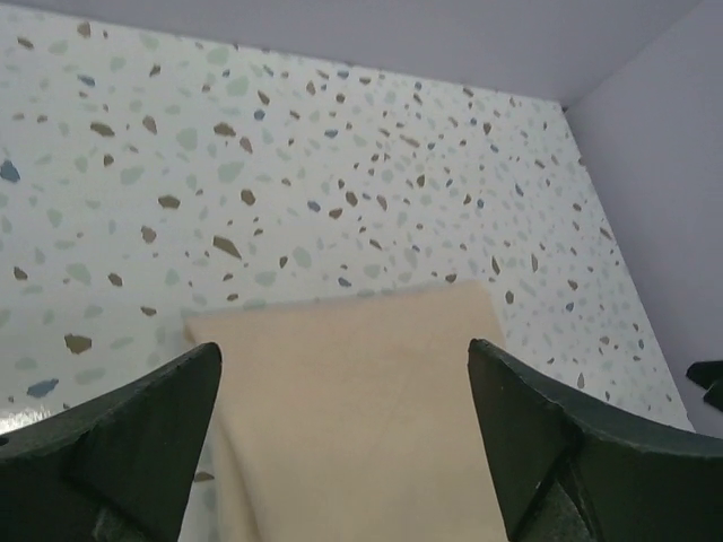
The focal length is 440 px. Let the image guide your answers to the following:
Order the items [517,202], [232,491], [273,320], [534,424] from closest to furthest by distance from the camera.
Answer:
[534,424]
[232,491]
[273,320]
[517,202]

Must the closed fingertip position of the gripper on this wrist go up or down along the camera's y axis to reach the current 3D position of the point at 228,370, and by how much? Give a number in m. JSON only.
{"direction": "down", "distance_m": 0.048}

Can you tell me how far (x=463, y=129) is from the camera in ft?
2.123

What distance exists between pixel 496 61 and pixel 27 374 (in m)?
0.682

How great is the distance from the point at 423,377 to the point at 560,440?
0.314 metres

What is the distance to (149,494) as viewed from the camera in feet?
0.318

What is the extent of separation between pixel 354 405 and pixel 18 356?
254 mm

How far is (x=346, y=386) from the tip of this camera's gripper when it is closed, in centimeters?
22.3

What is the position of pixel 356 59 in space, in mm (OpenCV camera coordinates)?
(-17, -289, 587)

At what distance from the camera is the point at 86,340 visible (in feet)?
1.134

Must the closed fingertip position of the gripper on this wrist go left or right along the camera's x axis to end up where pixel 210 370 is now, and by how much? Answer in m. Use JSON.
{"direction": "left", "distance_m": 0.041}

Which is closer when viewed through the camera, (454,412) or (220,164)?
(454,412)

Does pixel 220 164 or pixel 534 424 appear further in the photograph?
pixel 220 164

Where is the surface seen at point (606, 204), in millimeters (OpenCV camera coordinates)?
(417, -123, 769)

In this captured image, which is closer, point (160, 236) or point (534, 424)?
point (534, 424)

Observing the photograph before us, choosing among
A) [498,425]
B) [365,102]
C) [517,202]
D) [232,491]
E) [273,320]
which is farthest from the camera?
[517,202]

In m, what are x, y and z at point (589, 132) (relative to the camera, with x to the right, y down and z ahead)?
(0.400, -0.258, 0.792)

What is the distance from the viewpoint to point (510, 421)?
10.8cm

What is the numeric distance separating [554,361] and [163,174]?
19.82 inches

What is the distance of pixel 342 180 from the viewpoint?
20.25 inches

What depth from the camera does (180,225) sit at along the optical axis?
1.349 feet

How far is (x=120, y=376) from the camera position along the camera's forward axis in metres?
0.347

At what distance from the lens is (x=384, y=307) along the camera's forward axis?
1.331ft

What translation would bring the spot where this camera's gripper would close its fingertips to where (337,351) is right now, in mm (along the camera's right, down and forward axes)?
(-19, 41, 224)

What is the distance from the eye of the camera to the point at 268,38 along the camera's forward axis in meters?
0.524

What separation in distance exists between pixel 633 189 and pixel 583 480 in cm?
79.1

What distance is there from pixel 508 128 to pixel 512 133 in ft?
0.035
